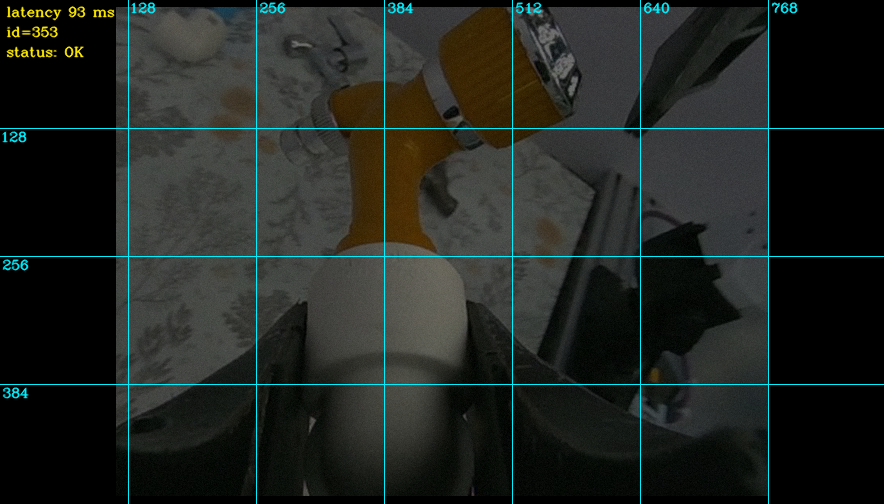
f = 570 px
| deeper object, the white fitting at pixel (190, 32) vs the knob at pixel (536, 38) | the white fitting |
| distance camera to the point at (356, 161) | 16.1 cm |
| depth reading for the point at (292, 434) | 11.7 cm |
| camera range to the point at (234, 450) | 7.5 cm |
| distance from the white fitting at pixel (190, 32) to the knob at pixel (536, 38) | 44.8 cm |
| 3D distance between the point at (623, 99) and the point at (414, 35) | 28.9 cm |
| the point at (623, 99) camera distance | 74.3 cm |
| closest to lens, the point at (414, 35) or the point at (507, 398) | the point at (507, 398) |
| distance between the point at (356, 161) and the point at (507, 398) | 8.7 cm |
